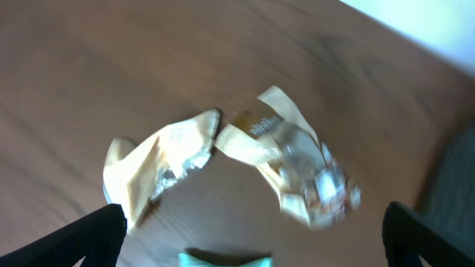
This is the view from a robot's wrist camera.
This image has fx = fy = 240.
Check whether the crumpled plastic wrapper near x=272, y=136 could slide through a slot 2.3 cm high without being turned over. nope
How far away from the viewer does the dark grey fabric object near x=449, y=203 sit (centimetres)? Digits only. 36
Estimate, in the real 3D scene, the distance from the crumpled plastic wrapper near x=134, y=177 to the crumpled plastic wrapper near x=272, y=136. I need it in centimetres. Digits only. 20
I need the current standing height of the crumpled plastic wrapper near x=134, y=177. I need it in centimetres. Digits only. 6
